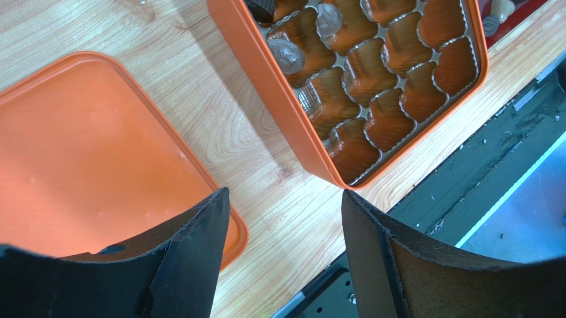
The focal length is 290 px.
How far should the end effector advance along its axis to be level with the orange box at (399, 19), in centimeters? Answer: 15.2 centimeters more.
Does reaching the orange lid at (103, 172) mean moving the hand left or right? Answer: Easy: left.
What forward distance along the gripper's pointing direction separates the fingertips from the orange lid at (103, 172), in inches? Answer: Something like 1.5 inches.
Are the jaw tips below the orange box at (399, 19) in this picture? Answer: Yes.
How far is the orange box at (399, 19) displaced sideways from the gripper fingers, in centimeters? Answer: Probably 8.9 centimeters right.
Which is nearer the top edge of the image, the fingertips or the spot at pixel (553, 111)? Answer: The spot at pixel (553, 111) is closer to the top edge than the fingertips.
